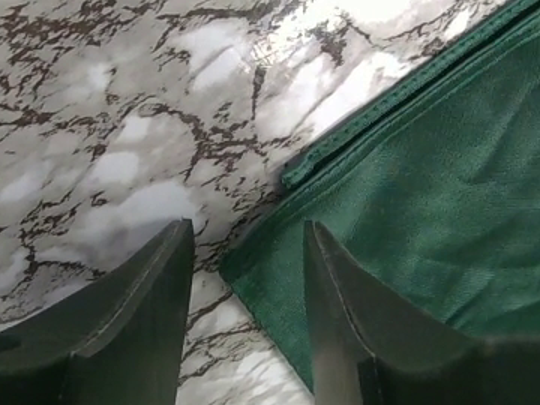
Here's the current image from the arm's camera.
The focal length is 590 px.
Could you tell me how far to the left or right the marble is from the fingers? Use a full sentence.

For the fingers to line up with the marble, the hand should shift 35mm to the left.

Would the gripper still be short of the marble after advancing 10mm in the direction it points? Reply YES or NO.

YES.

